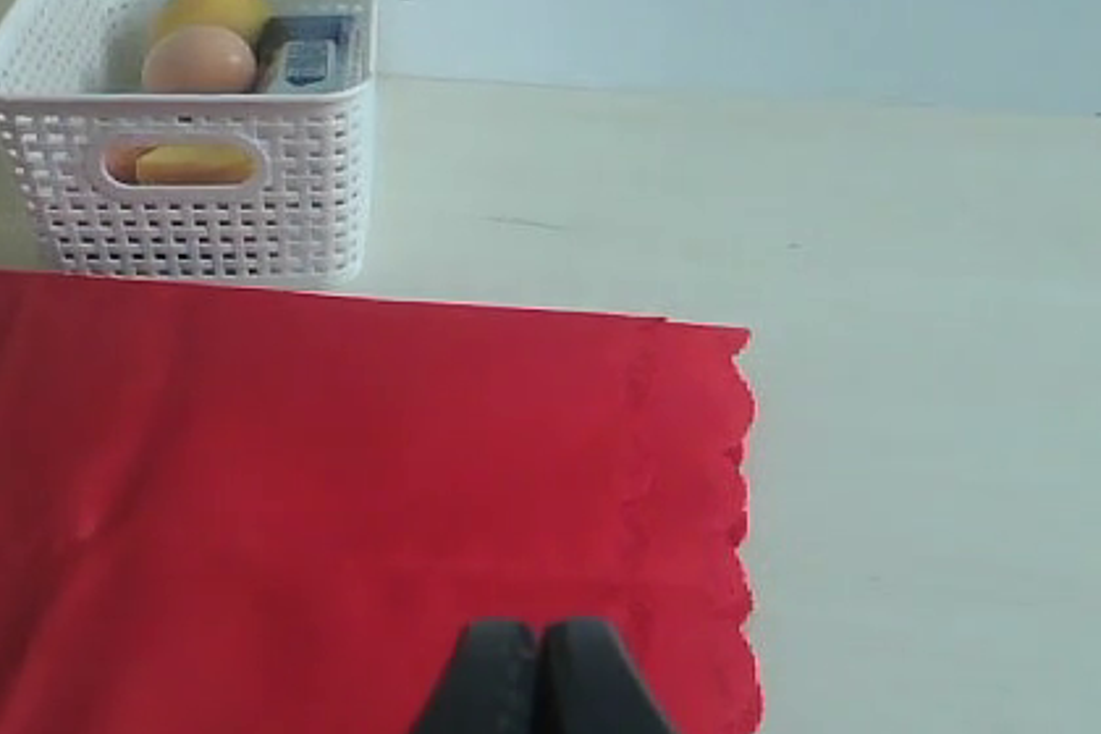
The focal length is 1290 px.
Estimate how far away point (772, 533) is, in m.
0.422
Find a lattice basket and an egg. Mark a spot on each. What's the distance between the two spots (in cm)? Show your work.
Lattice basket: pixel (58, 64), depth ≈ 56.7 cm
Egg: pixel (195, 58), depth ≈ 57.7 cm
Gap in the image plane ≈ 5.7 cm
Depth gap = 57.7 − 56.7 = 1.0 cm
Total distance = √(gap in the image plane² + depth gap²) = √(5.7² + 1.0²) = 5.8 cm
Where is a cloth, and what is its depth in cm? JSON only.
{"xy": [239, 504], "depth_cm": 41.9}
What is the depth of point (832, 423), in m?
0.467
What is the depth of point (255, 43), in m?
0.614
